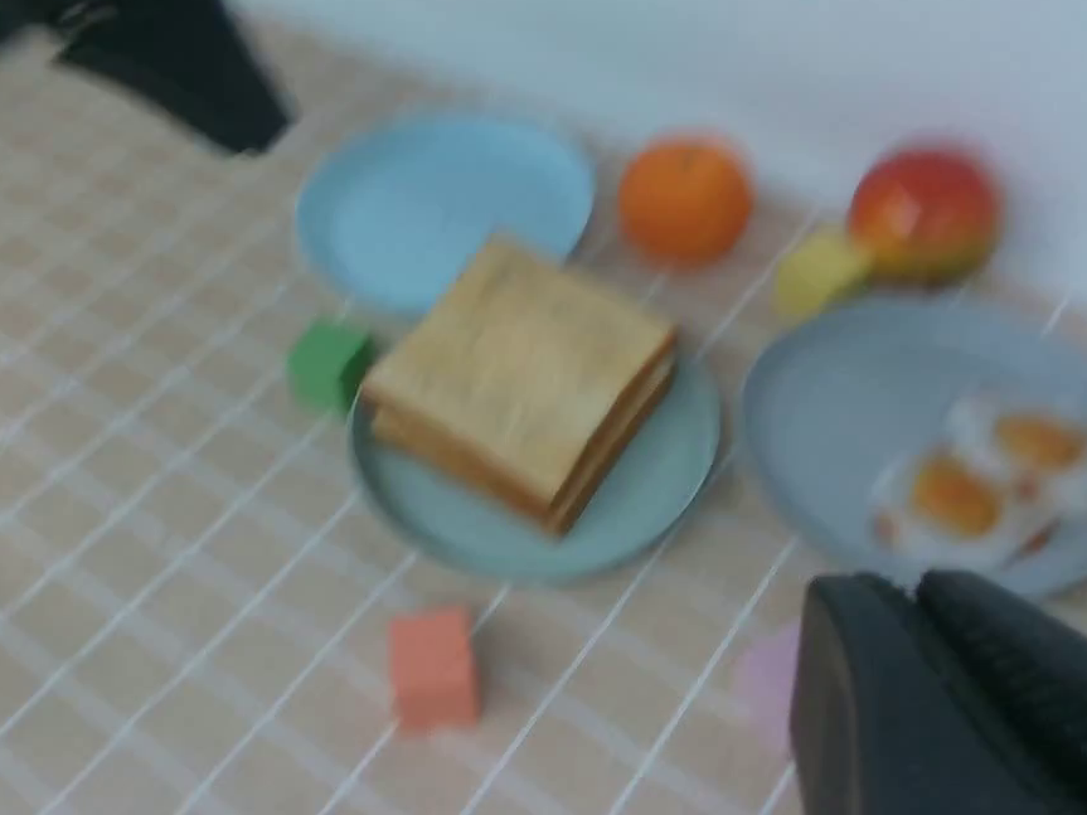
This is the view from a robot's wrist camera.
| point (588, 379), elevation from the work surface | 4.7 centimetres |
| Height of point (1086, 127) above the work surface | 8.4 centimetres |
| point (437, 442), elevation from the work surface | 3.0 centimetres |
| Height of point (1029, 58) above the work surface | 11.3 centimetres |
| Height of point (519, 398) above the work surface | 4.5 centimetres |
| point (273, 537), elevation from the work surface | 0.0 centimetres |
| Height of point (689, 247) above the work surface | 2.2 centimetres |
